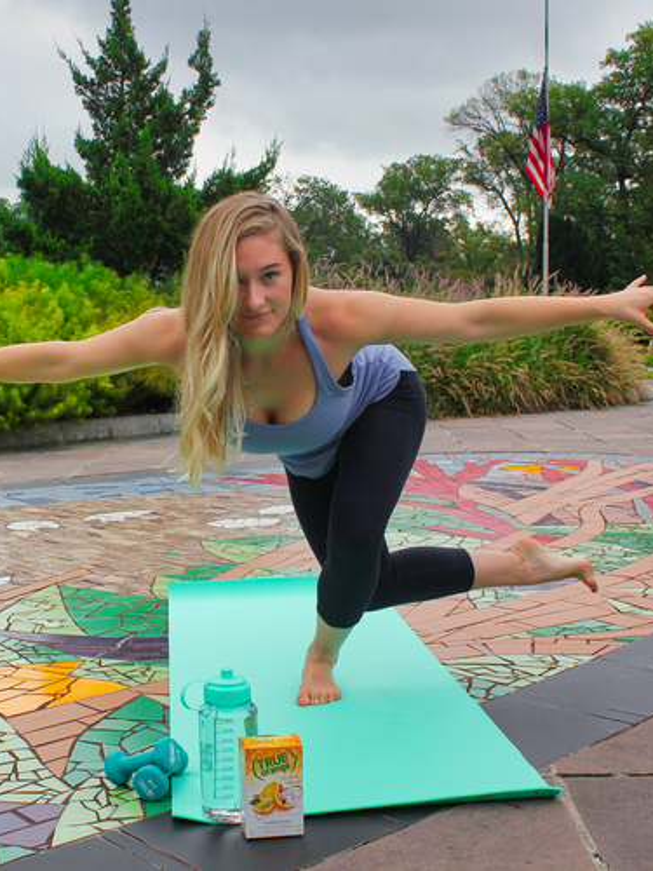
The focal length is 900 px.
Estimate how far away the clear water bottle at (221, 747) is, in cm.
197.0
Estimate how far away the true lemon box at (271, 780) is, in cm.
185.4
